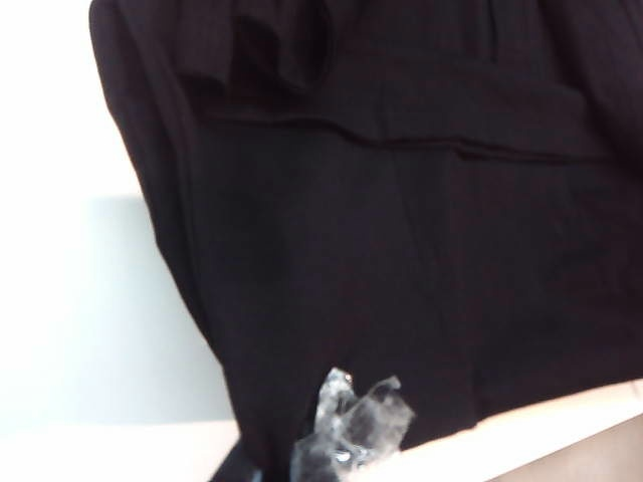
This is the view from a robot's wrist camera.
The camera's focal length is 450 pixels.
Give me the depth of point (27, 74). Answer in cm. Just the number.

16.0

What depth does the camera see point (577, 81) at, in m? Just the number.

0.287

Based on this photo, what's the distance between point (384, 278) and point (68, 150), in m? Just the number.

0.139

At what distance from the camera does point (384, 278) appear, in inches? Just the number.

8.5

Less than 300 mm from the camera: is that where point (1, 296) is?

Yes

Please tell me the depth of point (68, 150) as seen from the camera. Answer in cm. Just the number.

16.3

